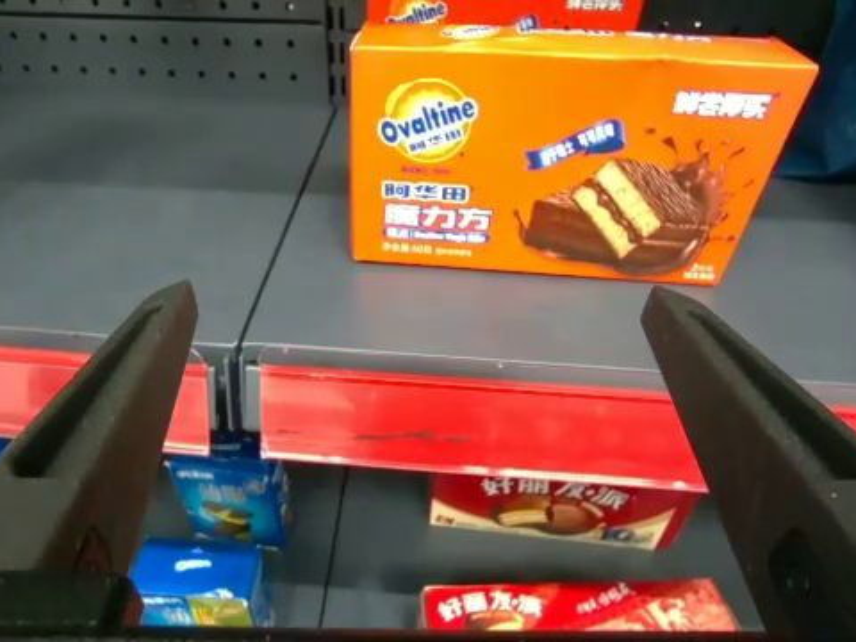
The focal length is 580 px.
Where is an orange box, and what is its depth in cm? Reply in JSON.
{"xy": [573, 152], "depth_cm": 24.4}
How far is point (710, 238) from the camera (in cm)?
25.8
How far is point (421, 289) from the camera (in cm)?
27.0
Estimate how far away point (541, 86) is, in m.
0.230
